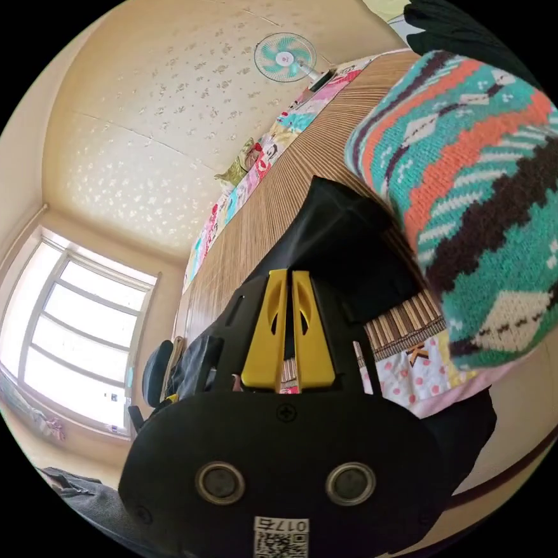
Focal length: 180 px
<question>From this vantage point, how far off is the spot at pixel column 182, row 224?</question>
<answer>about 158.2 centimetres</answer>
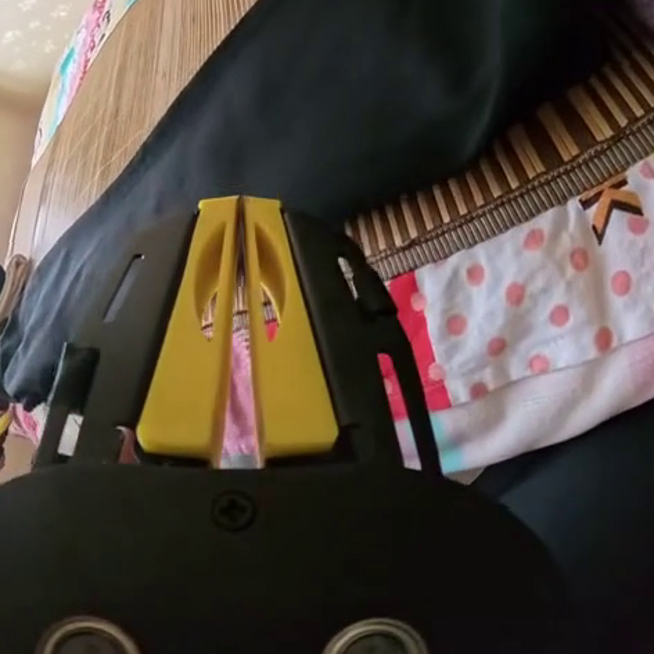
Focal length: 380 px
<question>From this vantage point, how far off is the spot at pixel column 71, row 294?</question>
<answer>about 40.9 centimetres</answer>
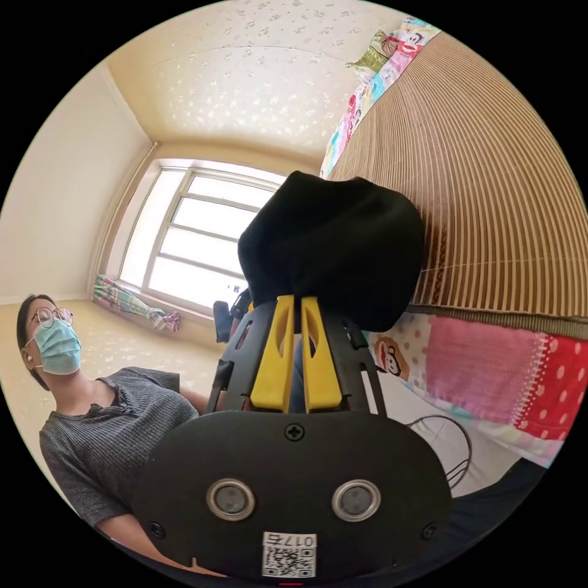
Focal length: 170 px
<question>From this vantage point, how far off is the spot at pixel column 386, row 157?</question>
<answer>about 28.1 centimetres</answer>
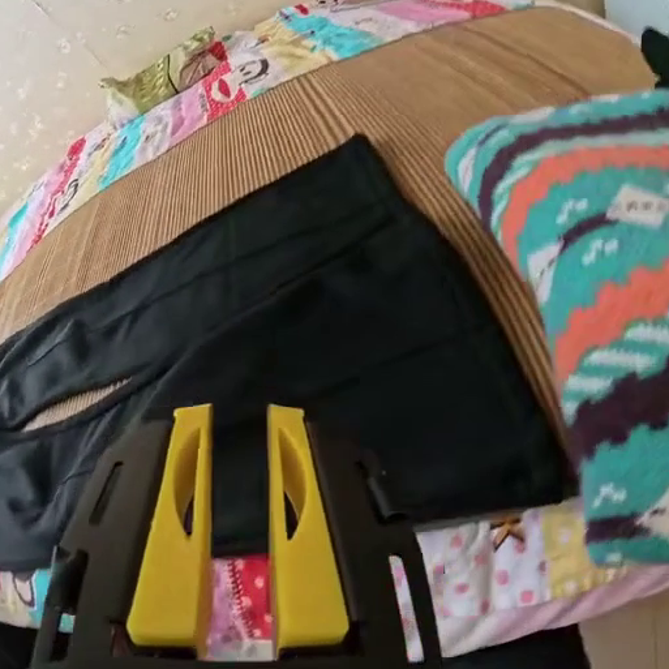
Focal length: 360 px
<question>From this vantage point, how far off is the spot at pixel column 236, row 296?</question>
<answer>about 35.2 centimetres</answer>
